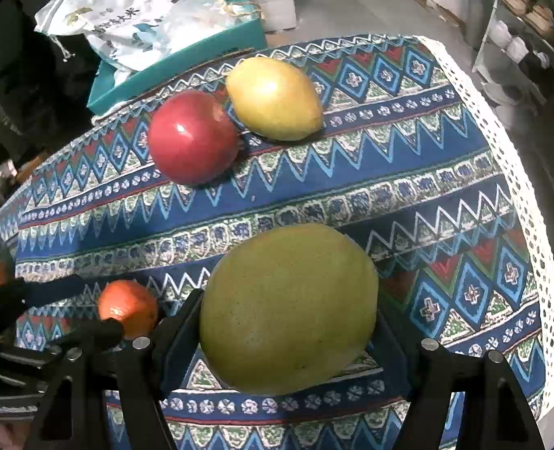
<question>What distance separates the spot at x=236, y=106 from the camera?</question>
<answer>0.169 metres</answer>
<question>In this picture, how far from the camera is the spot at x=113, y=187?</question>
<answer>0.225 metres</answer>
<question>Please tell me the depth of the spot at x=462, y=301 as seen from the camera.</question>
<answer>0.126 metres</answer>
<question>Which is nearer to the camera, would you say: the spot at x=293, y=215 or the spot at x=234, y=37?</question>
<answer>The spot at x=293, y=215</answer>
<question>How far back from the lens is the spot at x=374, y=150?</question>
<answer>0.179 metres</answer>
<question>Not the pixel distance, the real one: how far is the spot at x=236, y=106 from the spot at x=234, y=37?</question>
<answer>0.263 metres</answer>
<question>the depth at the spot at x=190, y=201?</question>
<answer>0.203 metres</answer>
